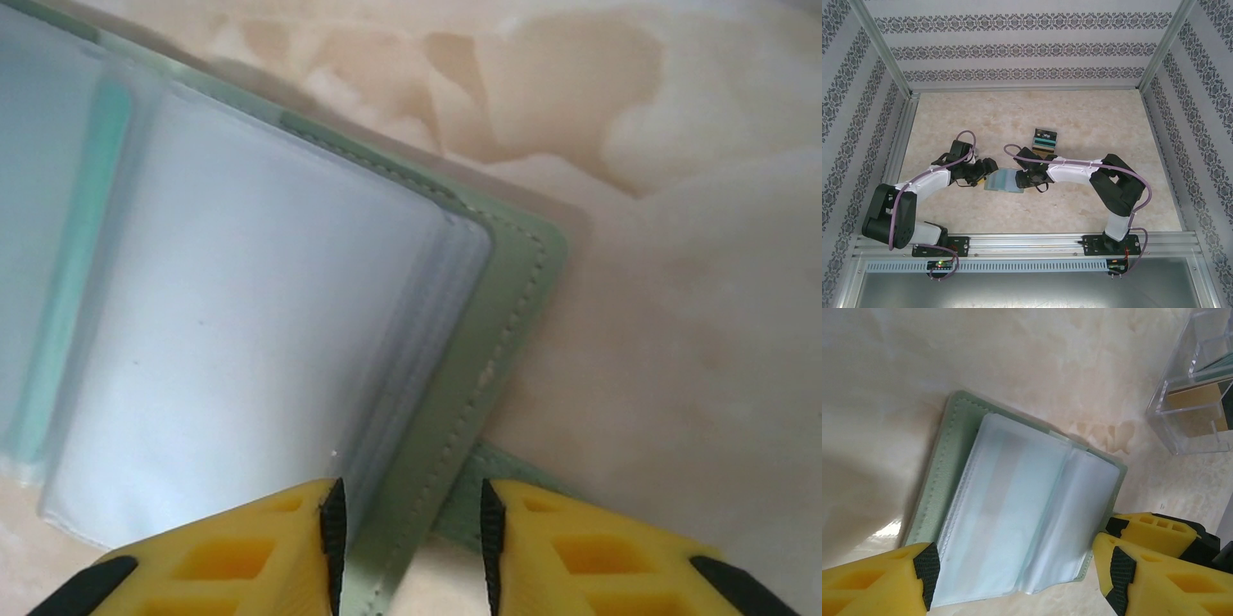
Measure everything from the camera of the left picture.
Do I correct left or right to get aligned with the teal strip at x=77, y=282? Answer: Going by the photo, left.
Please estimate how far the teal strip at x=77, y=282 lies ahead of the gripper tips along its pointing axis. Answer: I'd say 2.9 cm.
